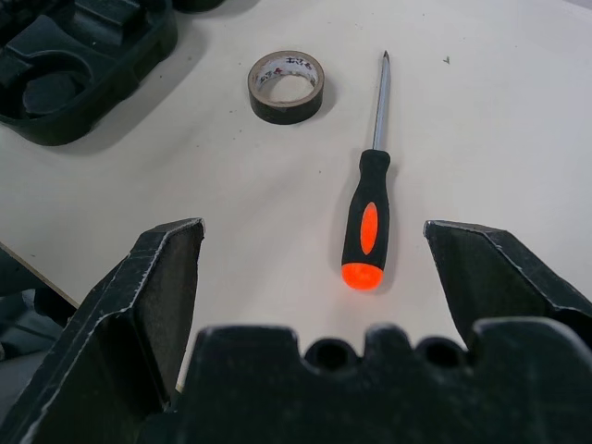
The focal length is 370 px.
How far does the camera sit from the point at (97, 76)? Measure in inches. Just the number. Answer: 9.3
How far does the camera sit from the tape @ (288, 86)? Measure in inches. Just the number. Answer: 10.2
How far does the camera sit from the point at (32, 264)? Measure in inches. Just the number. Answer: 8.2
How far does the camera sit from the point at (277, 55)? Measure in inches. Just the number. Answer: 10.0
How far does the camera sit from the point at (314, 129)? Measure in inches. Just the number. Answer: 9.7
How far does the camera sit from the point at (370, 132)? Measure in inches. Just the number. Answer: 9.6
